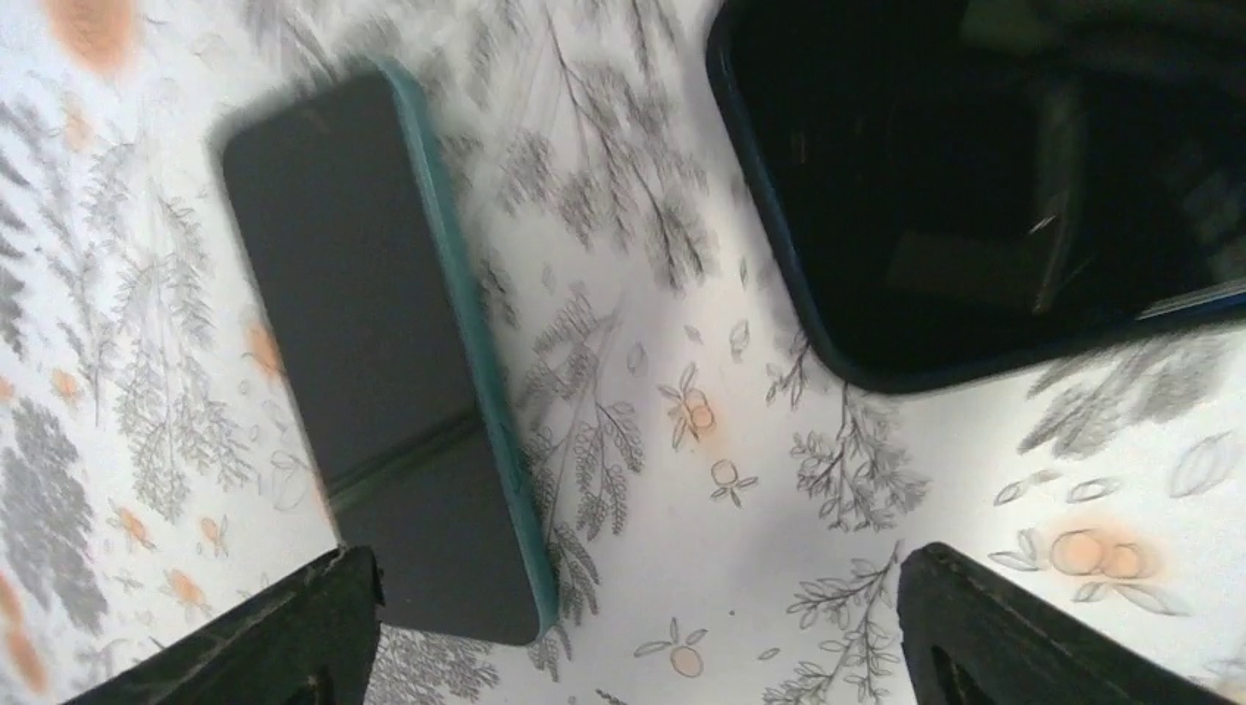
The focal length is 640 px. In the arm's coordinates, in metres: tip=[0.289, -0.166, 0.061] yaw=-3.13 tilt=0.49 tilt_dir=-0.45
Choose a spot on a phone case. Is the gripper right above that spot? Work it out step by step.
Phone case: pixel (1205, 316)
Going straight down, the gripper lands at: (728, 470)
Offset right in the image ≈ 0.071 m
Offset up in the image ≈ 0.038 m
Image right, in the arm's axes = (cos(yaw), sin(yaw)) = (cos(-3.13), sin(-3.13)) = (-1.000, -0.012)
Image up, in the arm's axes = (-sin(yaw), cos(yaw)) = (0.012, -1.000)
Move = offset right × image right + offset up × image up = 0.071 × (-1.000, -0.012) + 0.038 × (0.012, -1.000) = (-0.071, -0.039) m
New position = tip + move = (0.289, -0.166) + (-0.071, -0.039) = (0.218, -0.205) m
Distance to move = √((-0.071)² + (-0.039)²) = 0.081 m
Lined up (within 0.02 m)? 0.081 ≥ 0.02, so no
